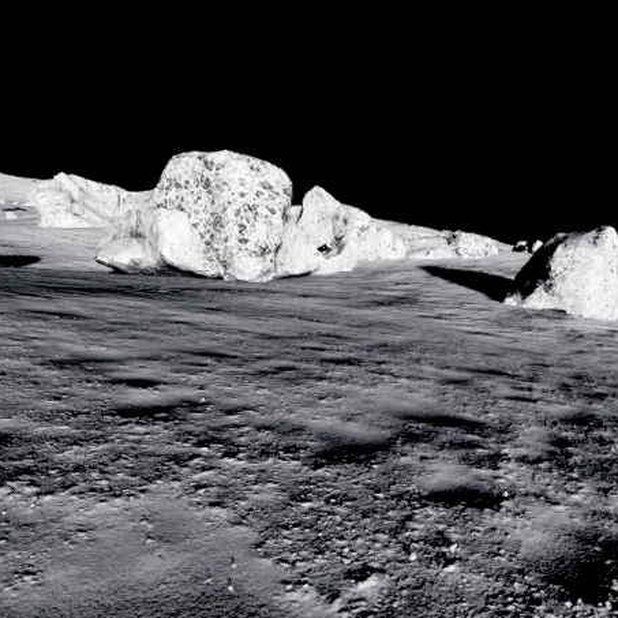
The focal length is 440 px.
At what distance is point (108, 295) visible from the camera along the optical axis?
44.9ft

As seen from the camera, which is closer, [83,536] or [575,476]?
[83,536]

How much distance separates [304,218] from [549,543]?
4809cm

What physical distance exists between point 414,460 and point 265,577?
212 centimetres

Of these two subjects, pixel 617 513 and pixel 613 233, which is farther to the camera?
pixel 613 233

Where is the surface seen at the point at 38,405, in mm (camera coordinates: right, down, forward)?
(-2605, 974, 4505)

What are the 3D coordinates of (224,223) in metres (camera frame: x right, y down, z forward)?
(-4.62, -4.70, 26.07)

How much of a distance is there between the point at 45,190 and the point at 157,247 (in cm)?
5030

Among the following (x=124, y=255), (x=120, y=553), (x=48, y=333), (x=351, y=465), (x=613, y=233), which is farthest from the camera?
(x=124, y=255)

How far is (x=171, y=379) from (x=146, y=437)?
1.86 metres

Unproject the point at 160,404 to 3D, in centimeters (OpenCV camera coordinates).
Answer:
(-159, 106, 487)

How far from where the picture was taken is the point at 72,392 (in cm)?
499

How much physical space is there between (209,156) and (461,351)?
68.0 ft

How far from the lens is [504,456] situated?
4.33m

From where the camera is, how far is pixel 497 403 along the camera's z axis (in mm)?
6420

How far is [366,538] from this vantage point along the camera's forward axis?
8.95 feet

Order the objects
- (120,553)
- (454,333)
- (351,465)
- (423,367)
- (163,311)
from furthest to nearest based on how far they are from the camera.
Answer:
(454,333), (163,311), (423,367), (351,465), (120,553)

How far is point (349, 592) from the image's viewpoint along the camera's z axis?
222cm

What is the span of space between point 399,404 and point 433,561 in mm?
3303

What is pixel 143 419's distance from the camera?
4.41 m

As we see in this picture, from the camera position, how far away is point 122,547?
8.16 feet

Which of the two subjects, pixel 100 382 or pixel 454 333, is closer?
pixel 100 382

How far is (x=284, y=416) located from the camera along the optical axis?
487 centimetres
